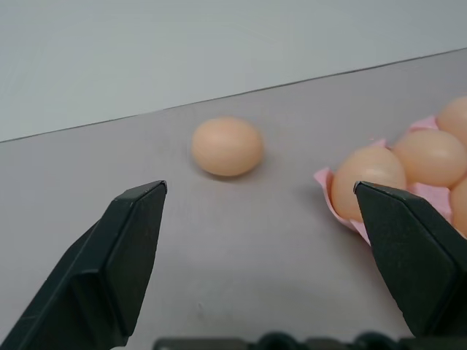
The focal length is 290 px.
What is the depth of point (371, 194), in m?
0.092
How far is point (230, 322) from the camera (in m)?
0.144
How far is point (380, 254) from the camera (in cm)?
8.6
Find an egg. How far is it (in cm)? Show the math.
Location: (228, 146)
Edge pixels: (191, 147), (263, 147)
Apparent span = 263 - 191 = 72 px
True span: about 5.0 cm
Distance = focal length * true span / apparent span = 290 * 5.0 / 72 = 20.1 cm
